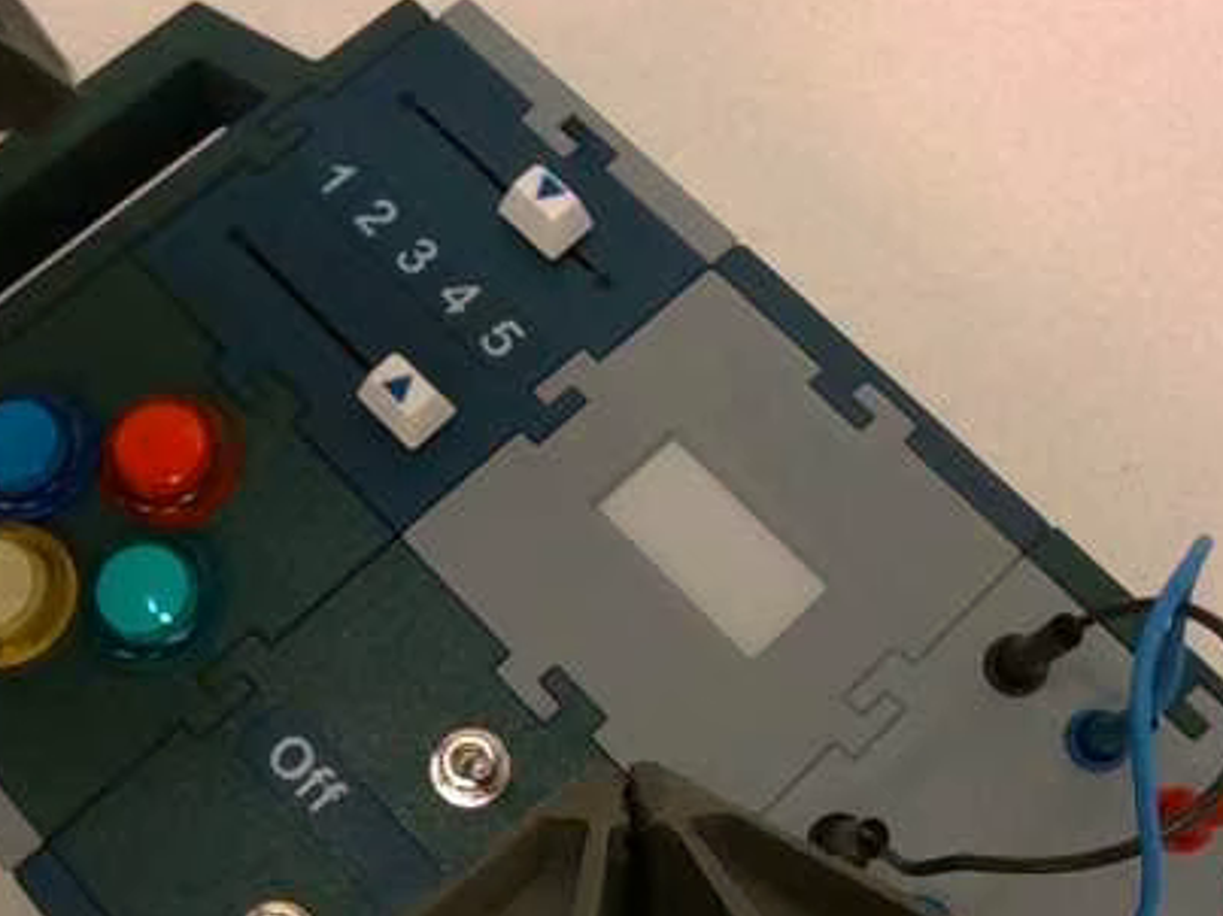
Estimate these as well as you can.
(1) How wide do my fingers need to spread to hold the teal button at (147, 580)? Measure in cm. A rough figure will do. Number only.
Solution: 2
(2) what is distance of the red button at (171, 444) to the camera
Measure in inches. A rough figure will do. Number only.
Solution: 11
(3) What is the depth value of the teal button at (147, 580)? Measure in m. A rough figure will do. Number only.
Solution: 0.27
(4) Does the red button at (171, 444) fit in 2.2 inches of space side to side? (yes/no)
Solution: yes
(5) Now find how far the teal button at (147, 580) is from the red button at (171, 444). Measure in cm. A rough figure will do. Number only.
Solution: 3
